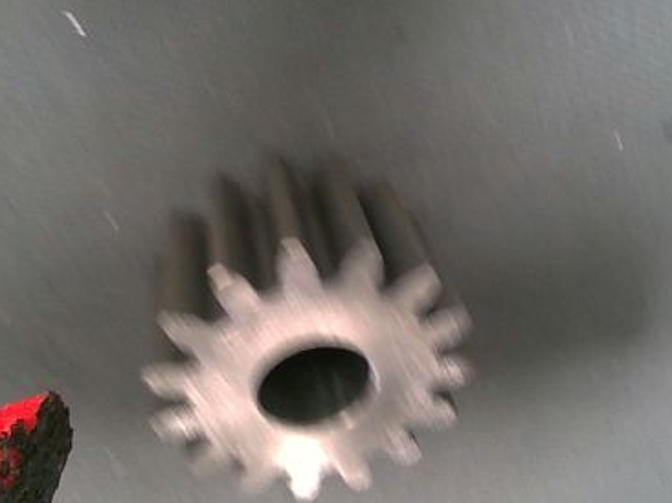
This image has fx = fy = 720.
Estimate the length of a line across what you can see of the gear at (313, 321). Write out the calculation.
Actual size ≈ 4.5 cm
Endpoints: (289, 482), (338, 163)
Size in the image = √((338 - 289)² + (482 - 163)²) = 323 px
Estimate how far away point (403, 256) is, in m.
0.088
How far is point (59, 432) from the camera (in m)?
0.092
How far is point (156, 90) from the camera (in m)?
0.091
